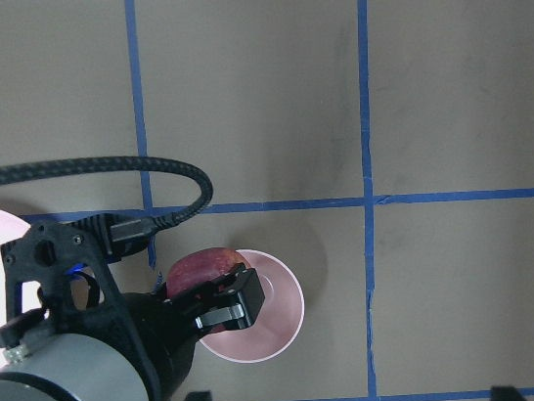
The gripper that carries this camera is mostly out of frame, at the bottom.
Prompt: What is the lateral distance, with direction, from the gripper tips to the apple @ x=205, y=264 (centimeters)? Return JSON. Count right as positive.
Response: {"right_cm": -9.2}

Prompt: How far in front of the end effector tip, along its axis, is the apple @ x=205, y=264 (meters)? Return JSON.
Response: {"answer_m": 0.175}

